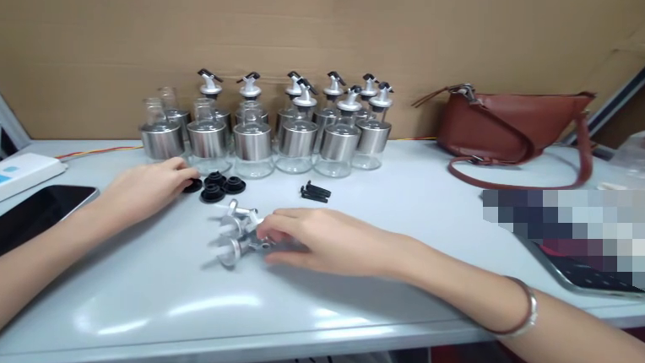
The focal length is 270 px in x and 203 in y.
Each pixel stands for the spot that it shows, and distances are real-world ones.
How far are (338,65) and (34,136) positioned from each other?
577 mm

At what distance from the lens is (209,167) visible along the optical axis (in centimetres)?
41.9

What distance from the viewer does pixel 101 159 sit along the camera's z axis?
393 millimetres

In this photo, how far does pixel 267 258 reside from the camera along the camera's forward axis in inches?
10.93

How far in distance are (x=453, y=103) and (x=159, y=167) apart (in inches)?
18.89

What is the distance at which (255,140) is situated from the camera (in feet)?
1.190

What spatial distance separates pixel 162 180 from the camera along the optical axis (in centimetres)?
27.7

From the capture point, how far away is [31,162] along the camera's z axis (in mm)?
333

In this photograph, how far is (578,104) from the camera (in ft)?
1.591

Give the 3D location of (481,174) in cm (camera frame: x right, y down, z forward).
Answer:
(26.7, -2.1, 50.4)

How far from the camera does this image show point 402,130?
1.875 ft

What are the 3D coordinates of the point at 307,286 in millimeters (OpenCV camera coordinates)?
(-17, 127, 282)

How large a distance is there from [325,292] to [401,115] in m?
0.432

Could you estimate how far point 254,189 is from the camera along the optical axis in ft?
1.268

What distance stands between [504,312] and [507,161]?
384mm

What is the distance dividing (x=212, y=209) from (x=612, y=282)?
0.427m

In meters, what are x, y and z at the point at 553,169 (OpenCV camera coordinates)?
(0.417, -0.039, 0.556)
